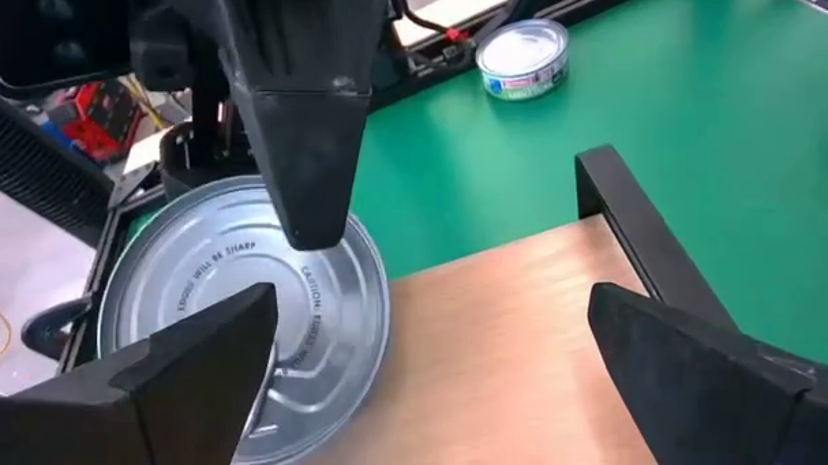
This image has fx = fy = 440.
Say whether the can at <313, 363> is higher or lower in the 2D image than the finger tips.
lower
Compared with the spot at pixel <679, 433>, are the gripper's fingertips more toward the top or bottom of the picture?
top
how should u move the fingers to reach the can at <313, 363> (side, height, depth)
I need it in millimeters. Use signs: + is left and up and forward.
(36, -34, 20)
